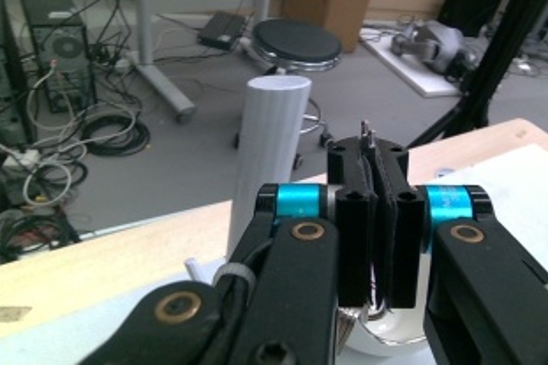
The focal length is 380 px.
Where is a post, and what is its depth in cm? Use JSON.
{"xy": [268, 148], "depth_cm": 12.8}
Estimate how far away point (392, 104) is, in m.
2.070
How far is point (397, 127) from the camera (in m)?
1.904
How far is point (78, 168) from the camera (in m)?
1.235
